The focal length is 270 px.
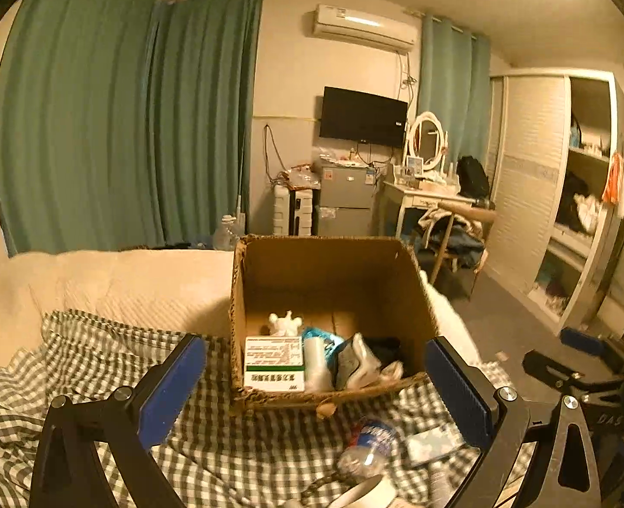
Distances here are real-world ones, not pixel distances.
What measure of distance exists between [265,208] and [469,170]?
1874 mm

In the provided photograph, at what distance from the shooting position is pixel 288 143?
1.98 meters

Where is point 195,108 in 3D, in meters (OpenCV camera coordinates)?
(-0.942, -1.188, 1.767)

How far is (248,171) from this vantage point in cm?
203.5

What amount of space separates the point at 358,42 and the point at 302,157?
114.5 centimetres

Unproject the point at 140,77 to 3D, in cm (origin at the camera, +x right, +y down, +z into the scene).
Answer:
(-135.6, -140.2, 141.2)

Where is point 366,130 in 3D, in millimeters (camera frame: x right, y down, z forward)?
(438, -1002, 1945)

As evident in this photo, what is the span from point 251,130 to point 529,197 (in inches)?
92.82

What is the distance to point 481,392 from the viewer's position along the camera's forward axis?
0.06 m

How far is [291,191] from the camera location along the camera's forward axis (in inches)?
69.23

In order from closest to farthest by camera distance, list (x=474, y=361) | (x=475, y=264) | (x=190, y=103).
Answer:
(x=474, y=361)
(x=475, y=264)
(x=190, y=103)

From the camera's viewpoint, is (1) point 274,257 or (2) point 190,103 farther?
(2) point 190,103

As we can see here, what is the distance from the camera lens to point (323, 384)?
34.0 centimetres

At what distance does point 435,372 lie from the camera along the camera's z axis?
94mm

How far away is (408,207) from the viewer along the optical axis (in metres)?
1.85

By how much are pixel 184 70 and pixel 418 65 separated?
1995 millimetres

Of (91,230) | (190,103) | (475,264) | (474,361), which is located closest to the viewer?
(474,361)

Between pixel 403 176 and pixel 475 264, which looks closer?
pixel 475 264

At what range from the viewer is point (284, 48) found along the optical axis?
163.5 centimetres

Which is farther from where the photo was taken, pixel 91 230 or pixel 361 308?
pixel 91 230

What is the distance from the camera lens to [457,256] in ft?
4.98

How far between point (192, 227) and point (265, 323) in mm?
2041

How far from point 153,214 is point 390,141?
83.01 inches
